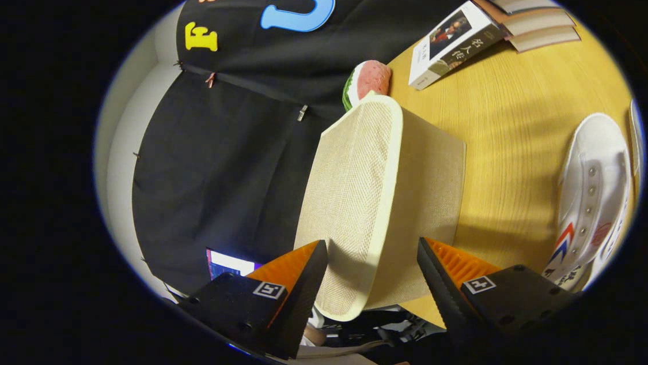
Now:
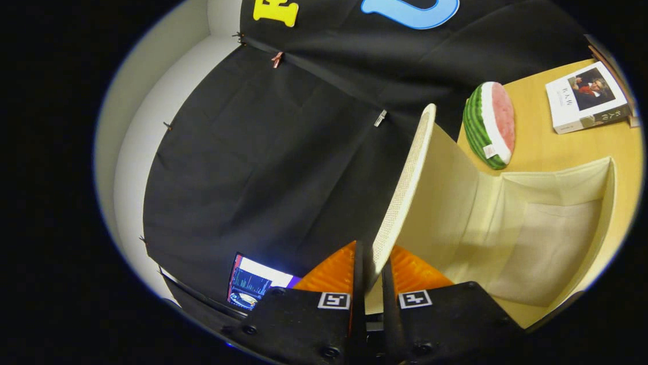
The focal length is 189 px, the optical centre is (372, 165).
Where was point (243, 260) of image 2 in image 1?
[213, 254]
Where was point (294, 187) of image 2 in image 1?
[239, 186]
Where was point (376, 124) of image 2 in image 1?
[299, 119]
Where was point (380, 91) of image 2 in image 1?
[298, 90]
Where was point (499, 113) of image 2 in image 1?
[361, 87]
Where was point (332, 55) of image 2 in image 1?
[252, 67]
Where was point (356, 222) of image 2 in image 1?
[296, 208]
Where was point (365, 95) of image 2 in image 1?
[286, 96]
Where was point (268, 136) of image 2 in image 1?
[212, 147]
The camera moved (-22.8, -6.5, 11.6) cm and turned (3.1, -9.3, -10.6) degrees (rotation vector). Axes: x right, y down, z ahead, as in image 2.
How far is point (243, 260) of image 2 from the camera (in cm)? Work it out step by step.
Match in image 1: (213, 254)
Lens distortion: too large to triangulate
Depth ≈ 54.5 cm
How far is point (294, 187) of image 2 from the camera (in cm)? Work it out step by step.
Match in image 1: (239, 186)
Lens distortion: too large to triangulate
Depth ≈ 83.0 cm
